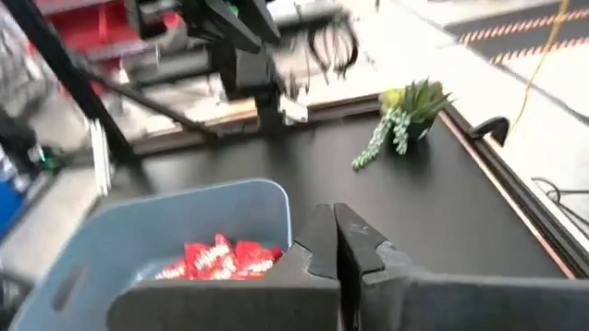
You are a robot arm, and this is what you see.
<question>Compare point x=569, y=31 with point x=285, y=141: which one is closer to the camera? Format: JSON</question>
<answer>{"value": "point x=285, y=141"}</answer>
<question>I need to know: is point x=185, y=240 nearer the camera than point x=197, y=153 is? Format: JSON</question>
<answer>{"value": true}</answer>
<question>In this picture, how far from the camera is point x=570, y=128? Report lengths in m. Format: JSON</question>
<answer>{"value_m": 1.696}</answer>
<question>Is point x=537, y=47 nearer to the camera than point x=535, y=251, or the other way round? Format: JSON</question>
<answer>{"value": "point x=535, y=251"}</answer>
<question>How far off is point x=185, y=240 from point x=535, y=251? Report lengths in m. Format: JSON</question>
<answer>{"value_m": 0.475}</answer>
